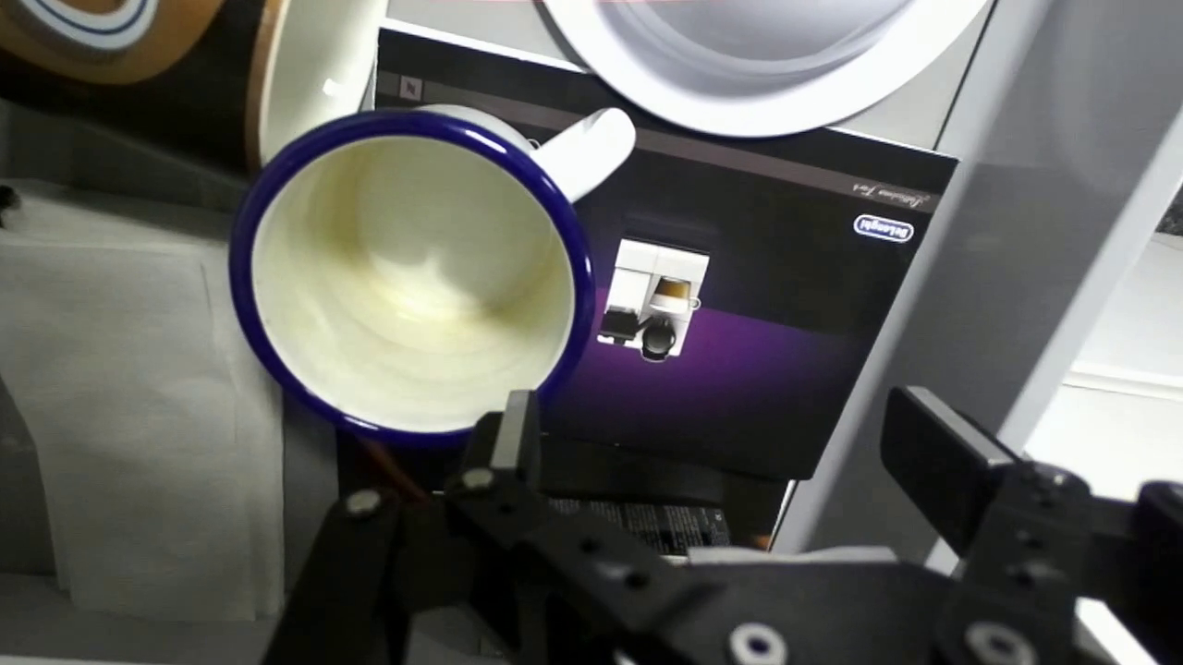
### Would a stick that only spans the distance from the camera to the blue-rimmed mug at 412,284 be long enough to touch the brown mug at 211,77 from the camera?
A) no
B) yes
B) yes

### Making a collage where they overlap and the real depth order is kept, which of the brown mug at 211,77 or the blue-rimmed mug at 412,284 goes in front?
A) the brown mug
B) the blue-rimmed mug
A) the brown mug

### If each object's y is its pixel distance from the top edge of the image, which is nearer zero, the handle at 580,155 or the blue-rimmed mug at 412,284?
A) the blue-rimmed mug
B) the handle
B) the handle

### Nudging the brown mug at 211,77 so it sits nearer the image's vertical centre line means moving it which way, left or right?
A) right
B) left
A) right

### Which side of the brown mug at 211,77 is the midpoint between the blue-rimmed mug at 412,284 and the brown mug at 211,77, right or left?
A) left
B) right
B) right

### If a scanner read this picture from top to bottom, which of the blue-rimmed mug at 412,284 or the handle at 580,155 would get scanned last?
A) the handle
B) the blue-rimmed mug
B) the blue-rimmed mug

